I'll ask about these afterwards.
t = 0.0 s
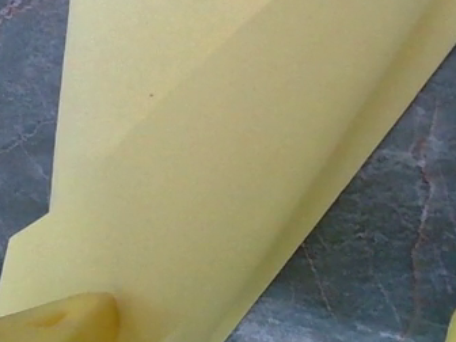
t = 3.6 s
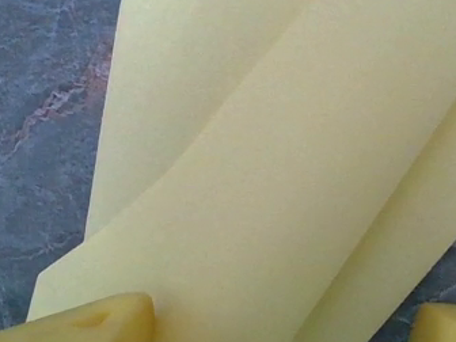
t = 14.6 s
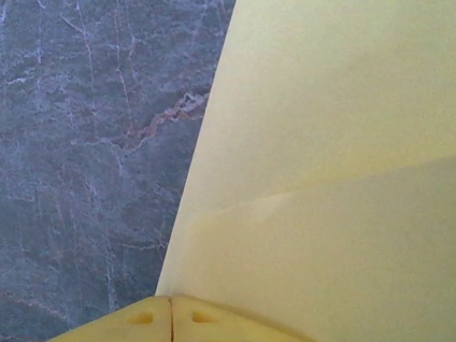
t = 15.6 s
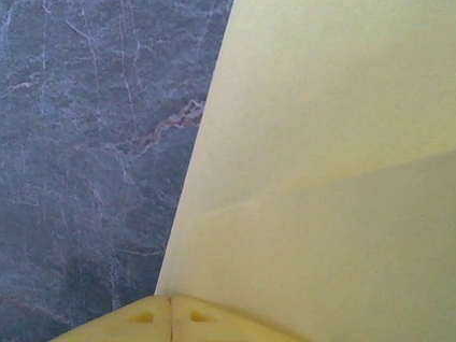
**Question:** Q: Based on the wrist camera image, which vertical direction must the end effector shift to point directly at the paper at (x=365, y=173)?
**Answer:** up

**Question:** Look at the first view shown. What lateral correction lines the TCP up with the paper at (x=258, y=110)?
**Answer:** left 0.6cm

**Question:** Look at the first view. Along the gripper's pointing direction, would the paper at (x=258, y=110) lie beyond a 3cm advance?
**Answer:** no

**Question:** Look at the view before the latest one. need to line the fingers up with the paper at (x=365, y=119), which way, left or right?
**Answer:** right

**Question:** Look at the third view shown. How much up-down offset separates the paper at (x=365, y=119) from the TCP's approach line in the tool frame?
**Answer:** up 5.1cm

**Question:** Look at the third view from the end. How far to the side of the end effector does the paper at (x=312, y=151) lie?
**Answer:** right 0.3cm

